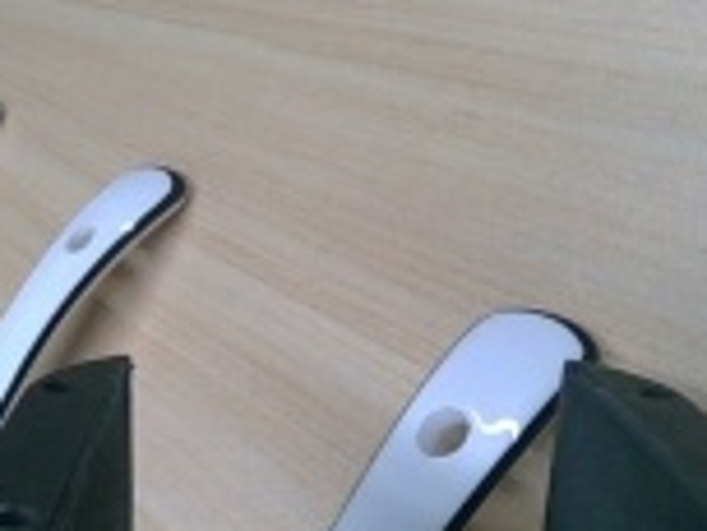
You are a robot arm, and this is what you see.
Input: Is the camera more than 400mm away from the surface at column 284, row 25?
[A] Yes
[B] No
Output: B
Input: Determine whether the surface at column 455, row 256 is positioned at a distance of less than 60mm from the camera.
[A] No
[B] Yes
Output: A
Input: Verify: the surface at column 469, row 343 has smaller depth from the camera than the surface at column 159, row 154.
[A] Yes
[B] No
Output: A
